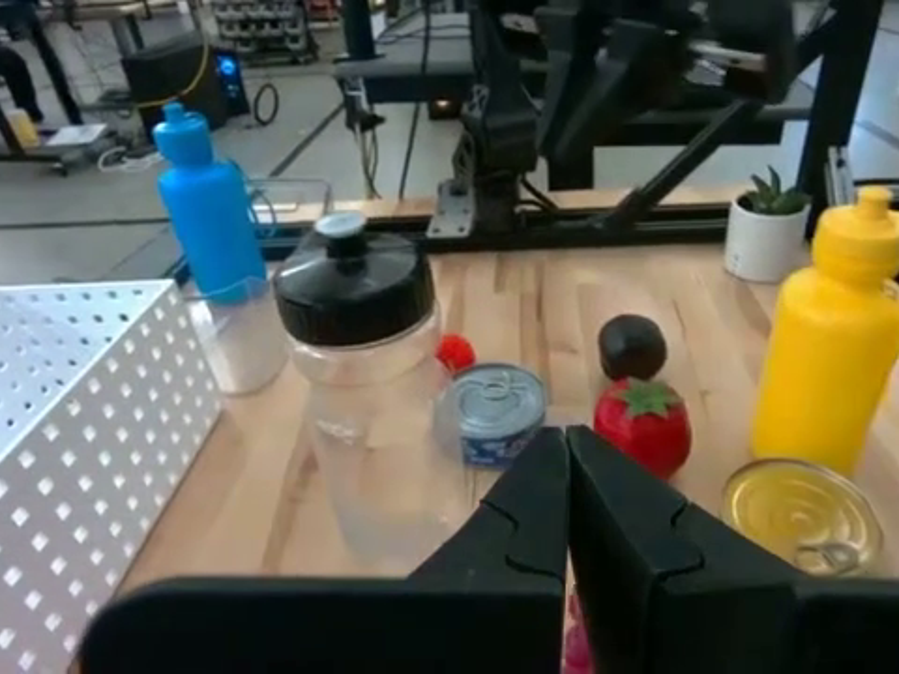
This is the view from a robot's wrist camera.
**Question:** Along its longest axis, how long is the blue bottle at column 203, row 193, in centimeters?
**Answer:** 20.1

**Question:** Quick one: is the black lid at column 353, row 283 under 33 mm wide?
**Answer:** No.

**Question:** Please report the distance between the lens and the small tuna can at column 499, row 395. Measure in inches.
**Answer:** 17.9

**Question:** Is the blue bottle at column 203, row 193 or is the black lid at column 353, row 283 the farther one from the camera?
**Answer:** blue bottle

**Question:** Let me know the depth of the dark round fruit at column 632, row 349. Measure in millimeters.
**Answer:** 473

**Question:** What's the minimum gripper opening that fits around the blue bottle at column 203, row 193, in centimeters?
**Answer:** 7.4

